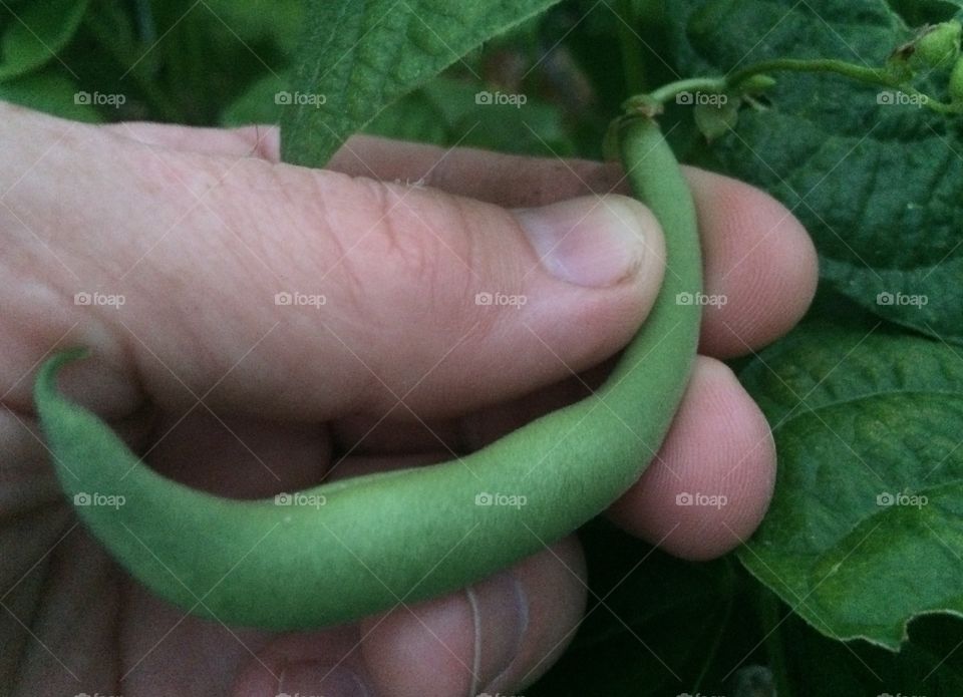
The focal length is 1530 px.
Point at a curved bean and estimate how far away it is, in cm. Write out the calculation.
Location: (406, 503)
Endpoints: (135, 574), (692, 358)
Span in the image = √((692 − 135)² + (574 − 358)²) = 597 px
Physical span ≈ 6.9 cm
Distance from the camera = focal length × physical span ÷ span in the image = 1530 × 6.9 ÷ 597 = 17.7 cm
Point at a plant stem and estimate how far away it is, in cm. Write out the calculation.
Location: (815, 66)
Endpoints: (730, 74), (891, 74)
Span in the image = 891 − 730 = 161 px
Physical span ≈ 2.1 cm
Distance from the camera = focal length × physical span ÷ span in the image = 1530 × 2.1 ÷ 161 = 20.0 cm
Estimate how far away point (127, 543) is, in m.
0.172
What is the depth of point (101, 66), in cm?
28.4
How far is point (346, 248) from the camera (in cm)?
19.1
